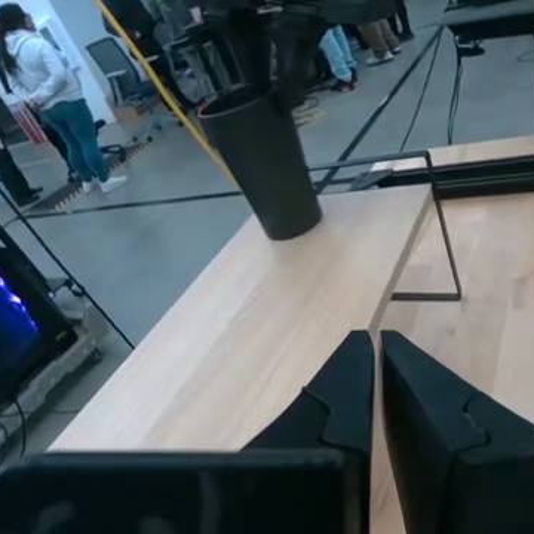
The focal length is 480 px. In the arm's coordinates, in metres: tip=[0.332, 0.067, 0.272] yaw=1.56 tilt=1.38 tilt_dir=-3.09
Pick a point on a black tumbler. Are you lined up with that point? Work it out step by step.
Black tumbler: at (266, 160)
Where the gripper would land, going straight down: below the image
Offset right in the image ~ -0.080 m
Offset up in the image ~ 0.312 m
Image right, in the arm's axes = (cos(yaw), sin(yaw)) = (cos(1.56), sin(1.56)) = (0.011, 1.000)
Image up, in the arm's axes = (-sin(yaw), cos(yaw)) = (-1.000, 0.011)
Move = offset right * image right + offset up * image up = -0.080 * (0.011, 1.000) + 0.312 * (-1.000, 0.011) = (-0.313, -0.077) m
New position = tip + move = (0.332, 0.067) + (-0.313, -0.077) = (0.019, -0.010) m
Length of the move = sqrt((-0.313)**2 + (-0.077)**2) = 0.322 m
Lined up (within 0.02 m)? 0.322 >= 0.02, so no
